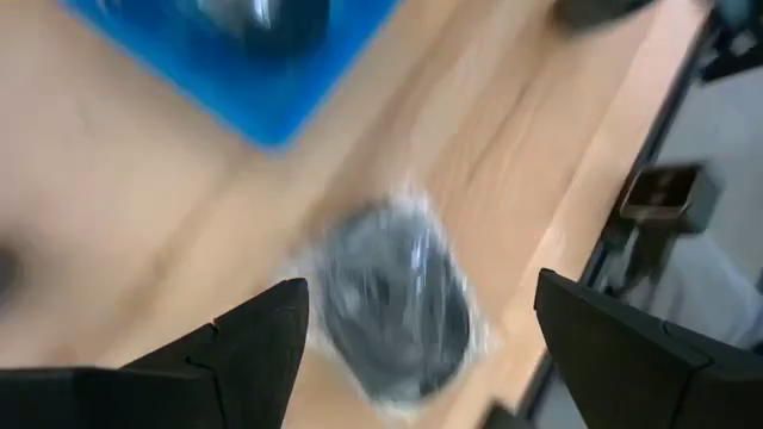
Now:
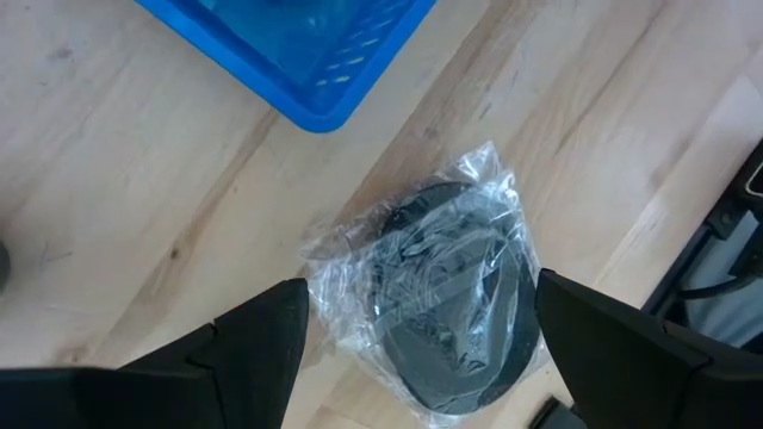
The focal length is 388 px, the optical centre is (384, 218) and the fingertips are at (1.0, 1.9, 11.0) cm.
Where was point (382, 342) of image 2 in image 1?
[333, 343]
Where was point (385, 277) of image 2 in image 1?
[333, 284]
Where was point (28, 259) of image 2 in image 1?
[33, 269]
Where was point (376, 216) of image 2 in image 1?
[323, 234]
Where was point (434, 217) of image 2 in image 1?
[371, 233]
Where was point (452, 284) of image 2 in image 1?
[390, 290]
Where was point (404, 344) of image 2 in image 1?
[353, 342]
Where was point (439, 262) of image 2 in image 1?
[377, 272]
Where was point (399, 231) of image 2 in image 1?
[343, 247]
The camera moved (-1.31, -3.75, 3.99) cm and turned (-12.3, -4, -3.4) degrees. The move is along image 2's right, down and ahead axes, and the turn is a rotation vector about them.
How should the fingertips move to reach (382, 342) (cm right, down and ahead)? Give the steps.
In image 1: (333, 343)
Lens distortion: small
With the camera's turn undone = (333, 343) rotated by (12.3, 4, 3.4) degrees = (357, 253)
Parallax in y = 253 - 342 = -89 px
Pixels from centre = 253 - 218 = 35 px
Depth = (focal length · move down - pixels from centre · move ahead) / parallax = (388 · (-3.75) - 35 · 3.99) / (-89) = (-1455 - 139.65) / (-89) = -1594.65 / (-89) = 17.9 cm
Right of the camera = (x - centre x) · depth / focal length = (382 - 384) · 17.9 / 388 = -0.1 cm
Down from the camera = (y - centre y) · depth / focal length = (342 - 218) · 17.9 / 388 = 5.7 cm
From the fingertips = (right, down, depth) - fingertips = (-0.1, 5.7, 17.9) - (1.0, 1.9, 11.0) = (-1.1, 3.8, 6.9) cm
Would closing now pinch that exact spot? no
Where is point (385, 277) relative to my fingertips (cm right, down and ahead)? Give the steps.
In image 1: (333, 284)
Lens distortion: small
With the camera's turn undone = (333, 284) rotated by (12.3, 4, 3.4) degrees = (360, 198)
Parallax in y = 198 - 277 = -79 px
Pixels from centre = 198 - 218 = -20 px
Depth = (focal length · move down - pixels from centre · move ahead) / parallax = (388 · (-3.75) - (-20) · 3.99) / (-79) = (-1455 - (-79.8)) / (-79) = -1375.2 / (-79) = 17.4 cm
Right of the camera = (x - centre x) · depth / focal length = (385 - 384) · 17.4 / 388 = 0.0 cm
Down from the camera = (y - centre y) · depth / focal length = (277 - 218) · 17.4 / 388 = 2.6 cm
From the fingertips = (right, down, depth) - fingertips = (0.0, 2.6, 17.4) - (1.0, 1.9, 11.0) = (-1.0, 0.7, 6.4) cm
Would closing now pinch that exact spot? no
